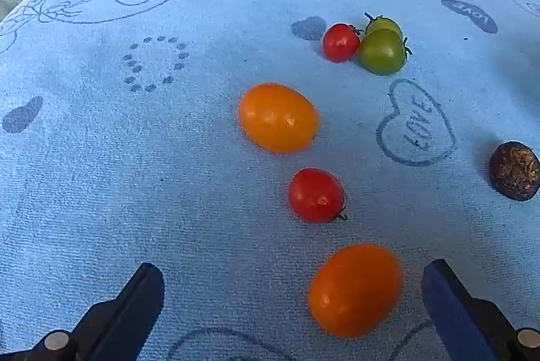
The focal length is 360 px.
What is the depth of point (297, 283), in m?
0.154
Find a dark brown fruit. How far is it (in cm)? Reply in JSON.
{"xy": [515, 170], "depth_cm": 18.7}
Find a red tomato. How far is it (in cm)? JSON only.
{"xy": [340, 42], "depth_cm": 24.4}
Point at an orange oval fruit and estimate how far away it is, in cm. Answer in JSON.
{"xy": [356, 289], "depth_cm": 12.6}
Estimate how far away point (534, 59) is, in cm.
30.8
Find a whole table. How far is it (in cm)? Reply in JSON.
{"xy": [65, 190], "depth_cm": 16.5}
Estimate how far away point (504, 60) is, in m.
0.296
